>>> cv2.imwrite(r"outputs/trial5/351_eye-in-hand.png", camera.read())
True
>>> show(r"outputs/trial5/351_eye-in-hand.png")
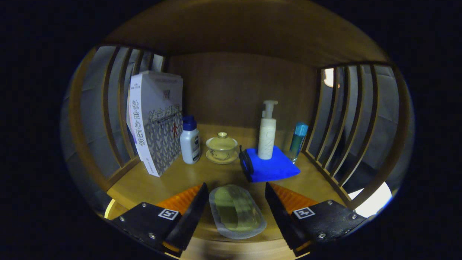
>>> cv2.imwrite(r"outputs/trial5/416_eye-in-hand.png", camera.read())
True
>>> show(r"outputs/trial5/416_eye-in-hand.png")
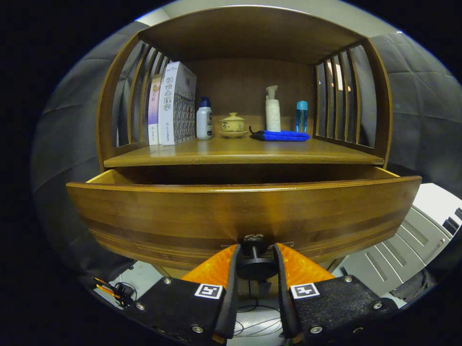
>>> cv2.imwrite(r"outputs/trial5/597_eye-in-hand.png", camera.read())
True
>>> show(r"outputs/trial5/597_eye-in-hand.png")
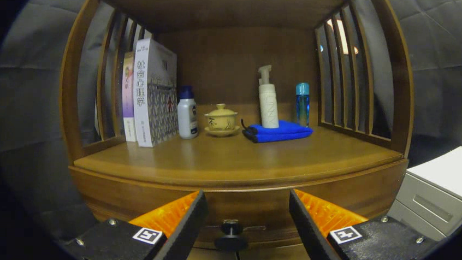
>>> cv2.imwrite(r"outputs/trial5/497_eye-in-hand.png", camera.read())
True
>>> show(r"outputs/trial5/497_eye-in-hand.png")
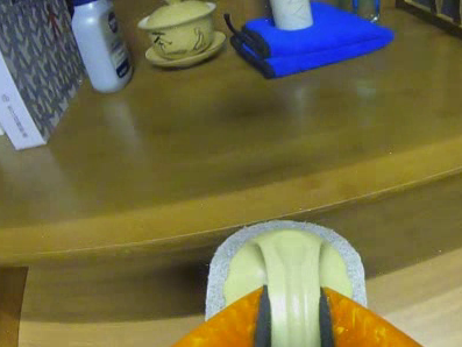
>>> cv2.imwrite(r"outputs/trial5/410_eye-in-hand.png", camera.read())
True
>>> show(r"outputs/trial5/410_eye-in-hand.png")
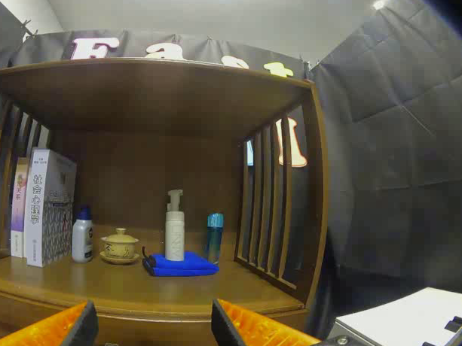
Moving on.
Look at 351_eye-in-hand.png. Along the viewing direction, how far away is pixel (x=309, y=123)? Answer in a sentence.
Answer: From the lens, pixel (x=309, y=123) is about 37.4 cm away.
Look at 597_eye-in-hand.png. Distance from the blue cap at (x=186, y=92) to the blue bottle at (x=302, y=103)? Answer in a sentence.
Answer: The 3D distance between the blue bottle at (x=302, y=103) and the blue cap at (x=186, y=92) comes to 32.2 cm.
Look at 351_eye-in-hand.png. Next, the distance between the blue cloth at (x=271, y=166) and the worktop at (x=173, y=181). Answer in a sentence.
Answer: Going straight from the blue cloth at (x=271, y=166) to the worktop at (x=173, y=181) covers 24.1 cm.
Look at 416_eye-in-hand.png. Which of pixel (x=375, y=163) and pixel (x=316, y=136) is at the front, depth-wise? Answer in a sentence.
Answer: Pixel (x=375, y=163) and pixel (x=316, y=136) differ in depth, and the closer of them is pixel (x=375, y=163).
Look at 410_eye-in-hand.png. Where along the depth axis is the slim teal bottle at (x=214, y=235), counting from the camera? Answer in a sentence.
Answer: The camera sees the slim teal bottle at (x=214, y=235) at a depth of 60.8 cm.
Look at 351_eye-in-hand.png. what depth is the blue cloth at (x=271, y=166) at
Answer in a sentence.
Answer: The camera is separated from the blue cloth at (x=271, y=166) by 28.3 cm.
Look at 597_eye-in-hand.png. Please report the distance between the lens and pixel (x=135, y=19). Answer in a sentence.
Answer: In camera coordinates, pixel (x=135, y=19) has a depth of 37.6 cm.
